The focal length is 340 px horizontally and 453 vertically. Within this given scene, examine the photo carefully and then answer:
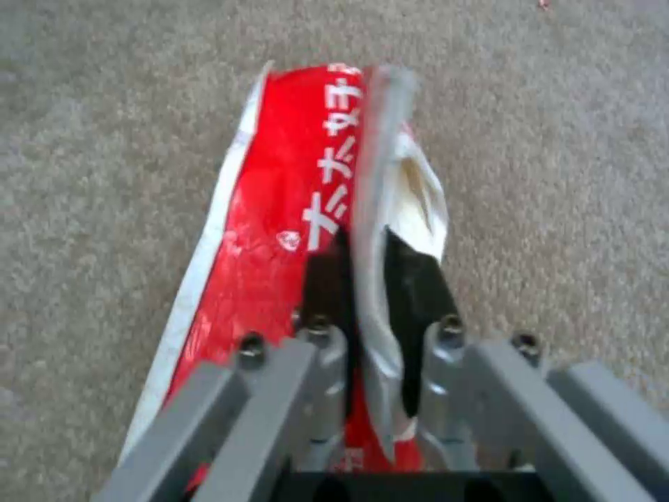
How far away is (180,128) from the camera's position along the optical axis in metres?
0.160

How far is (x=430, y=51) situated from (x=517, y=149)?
7.5 centimetres

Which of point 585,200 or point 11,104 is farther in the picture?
point 585,200

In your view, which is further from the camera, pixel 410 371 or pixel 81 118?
pixel 81 118

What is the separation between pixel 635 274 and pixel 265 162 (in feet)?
0.612

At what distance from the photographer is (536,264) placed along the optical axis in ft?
0.524

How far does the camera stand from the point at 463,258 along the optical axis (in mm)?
154

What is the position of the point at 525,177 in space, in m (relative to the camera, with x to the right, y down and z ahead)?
(0.105, -0.031, 0.185)

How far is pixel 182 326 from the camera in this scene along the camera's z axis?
118 millimetres

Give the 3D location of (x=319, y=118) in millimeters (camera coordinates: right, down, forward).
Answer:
(-7, -45, 152)

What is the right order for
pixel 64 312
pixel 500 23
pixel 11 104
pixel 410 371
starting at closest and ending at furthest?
pixel 410 371 → pixel 64 312 → pixel 11 104 → pixel 500 23

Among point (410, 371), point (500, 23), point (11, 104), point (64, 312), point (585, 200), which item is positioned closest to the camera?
point (410, 371)

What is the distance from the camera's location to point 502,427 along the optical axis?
6.8cm

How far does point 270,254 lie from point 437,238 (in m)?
0.069

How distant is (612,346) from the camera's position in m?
0.147

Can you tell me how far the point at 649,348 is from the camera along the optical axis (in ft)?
0.491

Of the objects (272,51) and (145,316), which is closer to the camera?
(145,316)

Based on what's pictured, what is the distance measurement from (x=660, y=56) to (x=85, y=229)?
0.410 metres

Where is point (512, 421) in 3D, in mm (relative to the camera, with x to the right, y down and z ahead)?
(34, 24, 64)

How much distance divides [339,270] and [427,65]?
0.512ft

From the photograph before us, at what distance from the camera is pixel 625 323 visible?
0.153 meters

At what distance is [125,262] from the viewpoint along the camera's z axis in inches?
5.01

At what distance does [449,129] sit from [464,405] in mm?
141
